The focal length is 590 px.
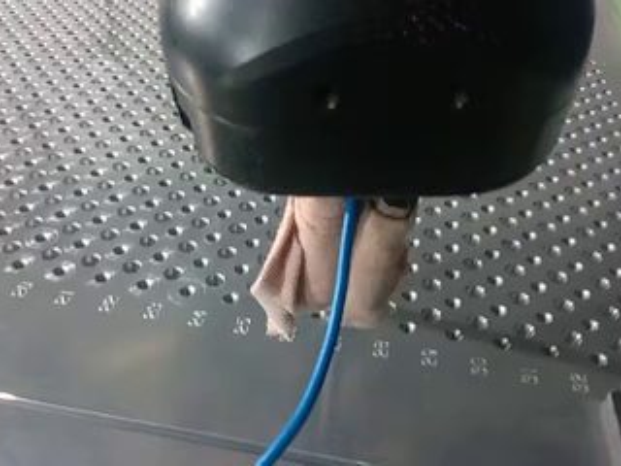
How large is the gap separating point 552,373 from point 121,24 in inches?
17.78

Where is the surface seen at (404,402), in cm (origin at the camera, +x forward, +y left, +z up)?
(22.4, -3.6, -6.5)

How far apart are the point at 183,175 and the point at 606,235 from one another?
0.768 feet

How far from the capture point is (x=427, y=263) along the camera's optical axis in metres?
0.293

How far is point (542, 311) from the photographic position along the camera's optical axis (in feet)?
0.876

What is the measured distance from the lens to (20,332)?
0.792 ft

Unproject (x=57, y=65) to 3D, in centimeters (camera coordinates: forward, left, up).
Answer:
(44.9, 19.1, 12.6)

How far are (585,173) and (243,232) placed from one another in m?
0.214

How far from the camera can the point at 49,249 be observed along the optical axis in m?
0.284

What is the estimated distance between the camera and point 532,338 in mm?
254

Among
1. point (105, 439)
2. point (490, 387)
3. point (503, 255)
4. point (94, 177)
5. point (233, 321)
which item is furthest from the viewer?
point (94, 177)

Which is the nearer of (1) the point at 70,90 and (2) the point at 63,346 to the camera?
(2) the point at 63,346

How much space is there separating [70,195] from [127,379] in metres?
0.133

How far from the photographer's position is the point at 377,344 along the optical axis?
0.809 ft

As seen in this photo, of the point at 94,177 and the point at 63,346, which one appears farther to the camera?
the point at 94,177

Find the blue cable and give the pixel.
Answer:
(319, 377)

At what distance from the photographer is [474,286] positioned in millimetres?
278

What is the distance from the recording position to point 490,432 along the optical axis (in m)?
0.216
